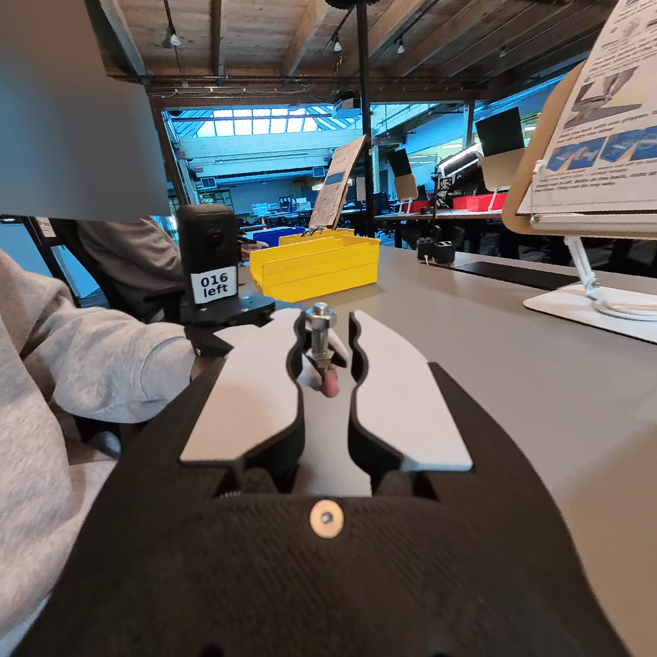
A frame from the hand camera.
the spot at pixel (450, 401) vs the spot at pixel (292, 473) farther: the spot at pixel (292, 473)
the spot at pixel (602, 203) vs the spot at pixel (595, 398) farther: the spot at pixel (602, 203)
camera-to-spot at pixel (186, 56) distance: 175.9 inches
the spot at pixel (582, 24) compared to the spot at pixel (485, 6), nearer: the spot at pixel (485, 6)
